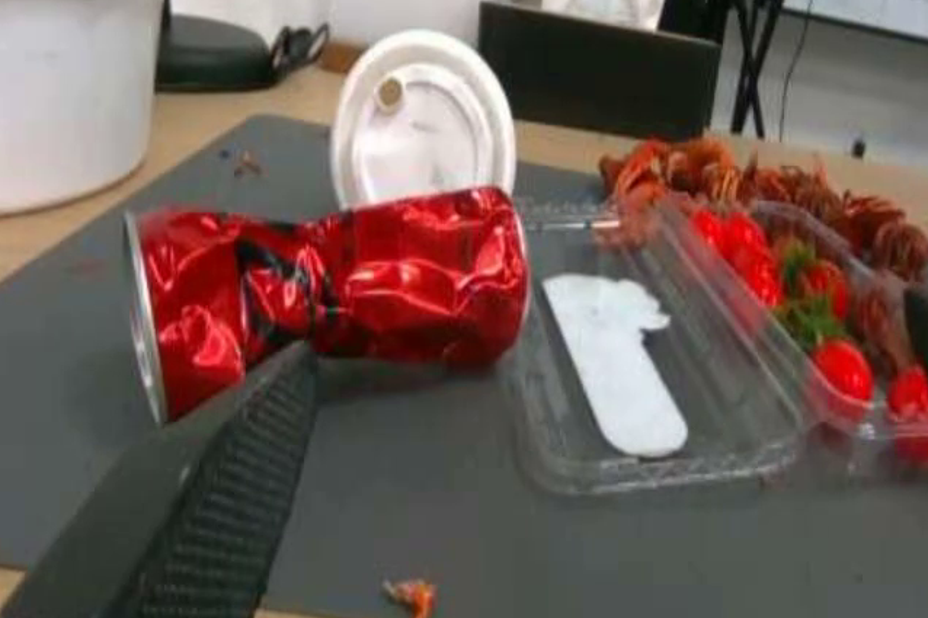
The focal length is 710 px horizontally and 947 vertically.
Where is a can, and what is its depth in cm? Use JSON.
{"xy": [330, 287], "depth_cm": 22.8}
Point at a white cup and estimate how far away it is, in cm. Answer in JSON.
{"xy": [422, 117], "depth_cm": 32.7}
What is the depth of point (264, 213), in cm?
38.5
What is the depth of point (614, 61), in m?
0.653
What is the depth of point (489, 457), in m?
0.240
